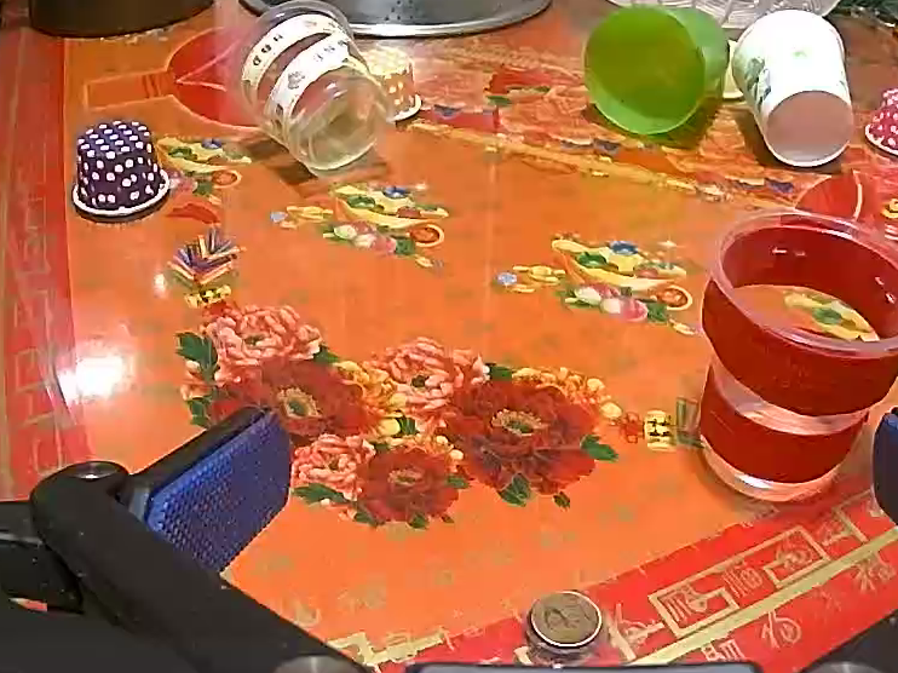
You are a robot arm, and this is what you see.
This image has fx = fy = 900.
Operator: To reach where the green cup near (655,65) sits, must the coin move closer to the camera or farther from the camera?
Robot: Farther.
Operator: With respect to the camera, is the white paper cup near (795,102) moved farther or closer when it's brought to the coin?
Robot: Closer.
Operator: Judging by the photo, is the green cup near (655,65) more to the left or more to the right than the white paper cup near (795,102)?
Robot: Left.
